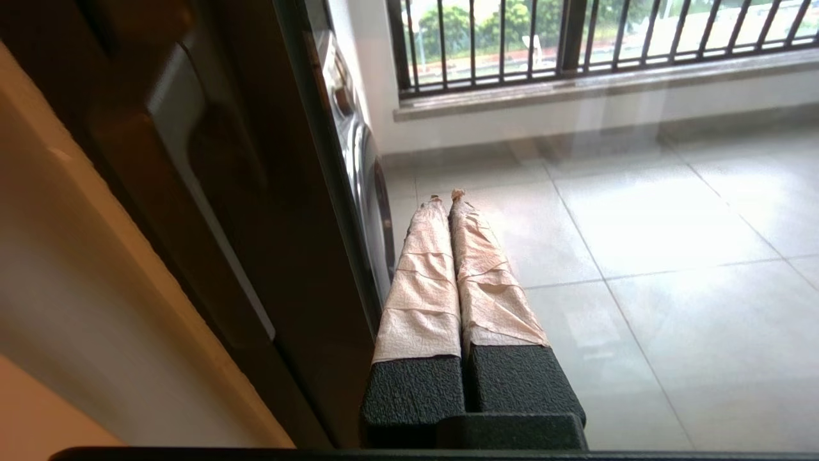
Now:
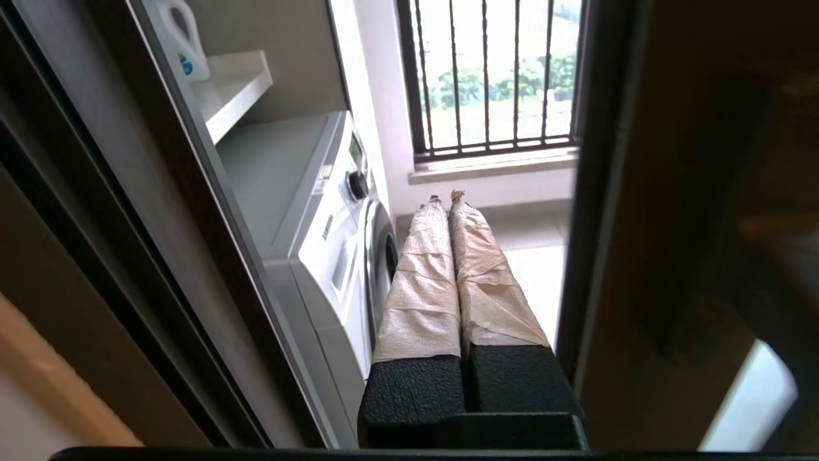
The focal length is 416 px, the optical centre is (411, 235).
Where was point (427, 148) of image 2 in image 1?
[412, 85]
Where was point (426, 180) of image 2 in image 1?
[411, 117]
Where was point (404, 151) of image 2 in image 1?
[388, 87]
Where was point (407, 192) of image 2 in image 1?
[392, 130]
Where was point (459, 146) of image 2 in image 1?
[444, 81]
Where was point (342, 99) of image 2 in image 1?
[325, 21]
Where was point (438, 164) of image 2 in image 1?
[423, 100]
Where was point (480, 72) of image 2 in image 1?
[466, 1]
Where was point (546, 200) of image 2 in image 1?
[531, 137]
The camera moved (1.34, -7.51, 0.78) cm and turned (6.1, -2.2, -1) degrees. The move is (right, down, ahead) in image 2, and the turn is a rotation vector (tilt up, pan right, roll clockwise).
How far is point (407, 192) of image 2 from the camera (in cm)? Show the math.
In image 1: (392, 130)
Lens distortion: small
With the camera's turn undone = (392, 130) rotated by (-6.1, 2.2, 1) degrees = (410, 176)
Shift in y = 176 − 192 = -16 px
Pixels from centre = 176 − 235 = -59 px
Depth = (focal length × move down − pixels from centre × move ahead) ÷ shift = (416 × (-7.51) − (-59) × 0.78) ÷ (-16) = (-3124.16 − (-46.02)) ÷ (-16) = -3078.14 ÷ (-16) = 192.4 cm
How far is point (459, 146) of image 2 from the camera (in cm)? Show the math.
In image 1: (444, 81)
Lens distortion: small
With the camera's turn undone = (444, 81) rotated by (-6.1, 2.2, 1) degrees = (461, 130)
Shift in y = 130 − 146 = -16 px
Pixels from centre = 130 − 235 = -105 px
Depth = (focal length × move down − pixels from centre × move ahead) ÷ shift = (416 × (-7.51) − (-105) × 0.78) ÷ (-16) = (-3124.16 − (-81.9)) ÷ (-16) = -3042.26 ÷ (-16) = 190.1 cm
